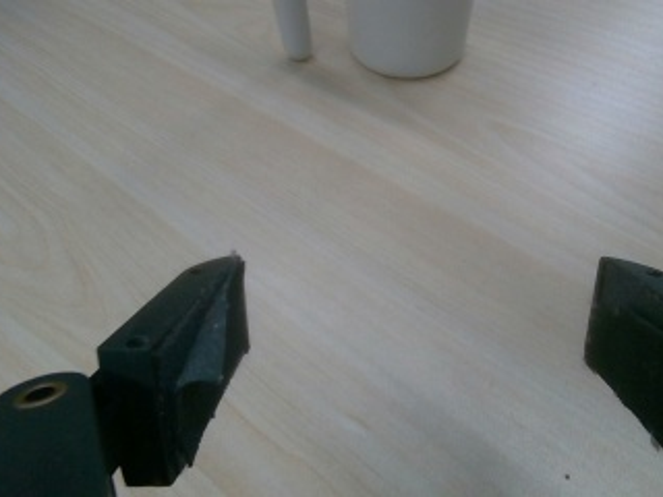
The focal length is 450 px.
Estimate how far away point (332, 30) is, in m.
0.292
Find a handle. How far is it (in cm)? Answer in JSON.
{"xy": [293, 32], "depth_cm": 25.7}
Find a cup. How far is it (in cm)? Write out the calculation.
Location: (409, 34)
Edge pixels: (349, 39), (465, 39)
Apparent span = 465 - 349 = 116 px
Actual span ~ 6.5 cm
Distance = focal length * actual span / apparent span = 450 * 6.5 / 116 = 25.2 cm
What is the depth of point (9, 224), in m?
0.207
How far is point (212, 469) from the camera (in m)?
0.147
